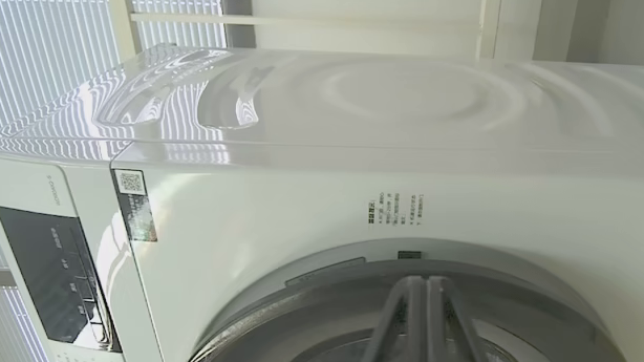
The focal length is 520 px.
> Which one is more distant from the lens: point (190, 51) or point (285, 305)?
point (190, 51)
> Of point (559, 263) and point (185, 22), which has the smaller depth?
point (559, 263)
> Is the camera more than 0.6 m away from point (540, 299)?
no
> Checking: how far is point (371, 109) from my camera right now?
0.520 m
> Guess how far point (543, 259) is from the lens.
0.421 m
